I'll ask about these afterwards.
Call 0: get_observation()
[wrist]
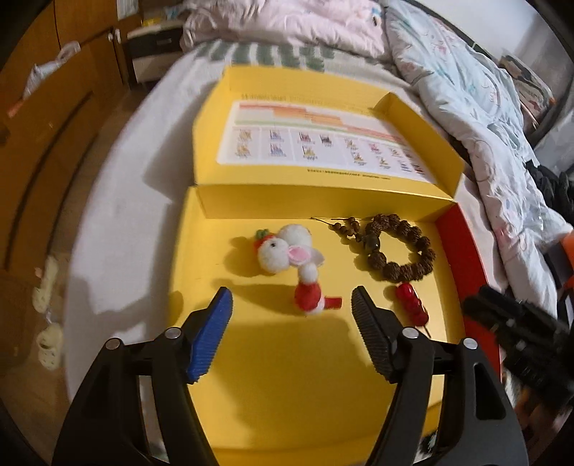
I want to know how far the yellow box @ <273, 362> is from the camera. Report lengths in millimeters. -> 173 mm.
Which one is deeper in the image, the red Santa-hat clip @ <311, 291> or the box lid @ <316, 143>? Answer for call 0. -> The box lid.
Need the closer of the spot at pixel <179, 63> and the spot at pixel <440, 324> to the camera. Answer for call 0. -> The spot at pixel <440, 324>.
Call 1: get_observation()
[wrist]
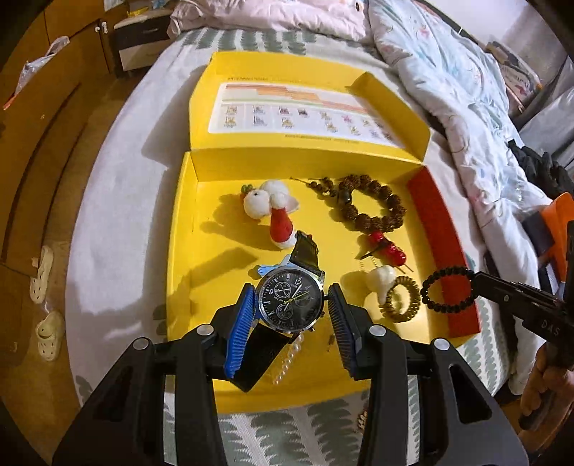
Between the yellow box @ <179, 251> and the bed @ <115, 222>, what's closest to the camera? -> The yellow box.
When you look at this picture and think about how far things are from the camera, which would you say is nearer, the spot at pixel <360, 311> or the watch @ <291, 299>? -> The spot at pixel <360, 311>.
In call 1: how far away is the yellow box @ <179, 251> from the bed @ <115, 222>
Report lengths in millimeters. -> 122 mm.
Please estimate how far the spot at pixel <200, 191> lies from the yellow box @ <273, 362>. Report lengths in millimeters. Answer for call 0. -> 172 mm.
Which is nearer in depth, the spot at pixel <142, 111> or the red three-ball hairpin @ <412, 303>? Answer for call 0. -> The red three-ball hairpin @ <412, 303>.
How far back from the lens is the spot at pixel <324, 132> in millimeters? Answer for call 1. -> 263 mm.
